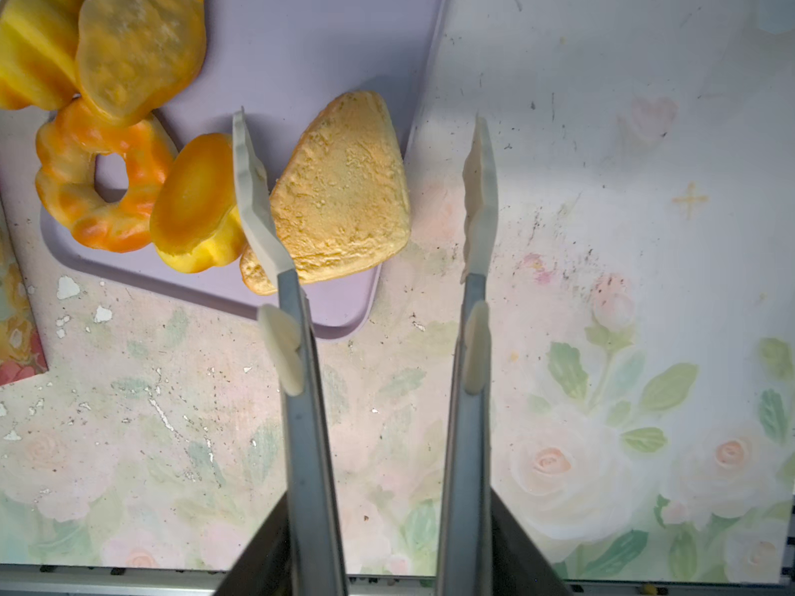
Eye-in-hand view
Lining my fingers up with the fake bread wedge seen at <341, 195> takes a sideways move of 25mm left.
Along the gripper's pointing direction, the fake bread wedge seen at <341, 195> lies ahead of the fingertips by 168mm.
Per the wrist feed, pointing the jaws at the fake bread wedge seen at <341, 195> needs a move up.
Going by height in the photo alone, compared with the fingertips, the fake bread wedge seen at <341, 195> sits higher.
